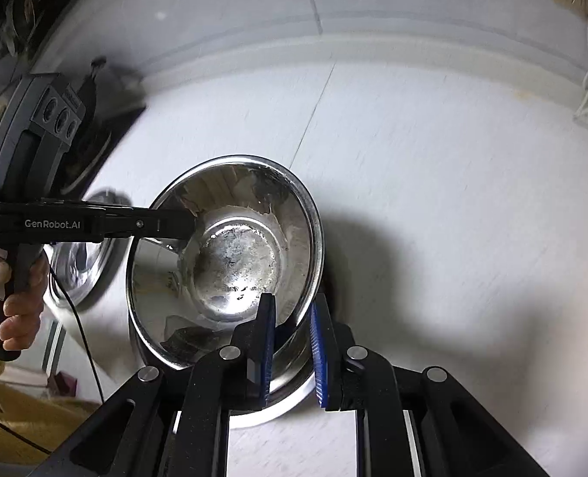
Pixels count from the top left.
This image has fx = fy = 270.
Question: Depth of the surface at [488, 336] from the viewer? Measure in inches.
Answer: 6.3 inches

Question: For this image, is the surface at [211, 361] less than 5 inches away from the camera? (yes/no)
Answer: yes

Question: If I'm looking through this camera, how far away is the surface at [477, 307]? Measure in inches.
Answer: 6.9 inches

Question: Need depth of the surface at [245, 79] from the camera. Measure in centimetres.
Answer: 41.3 centimetres

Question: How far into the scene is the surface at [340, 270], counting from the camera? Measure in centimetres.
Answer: 22.1 centimetres

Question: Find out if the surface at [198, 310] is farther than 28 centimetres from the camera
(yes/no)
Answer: no

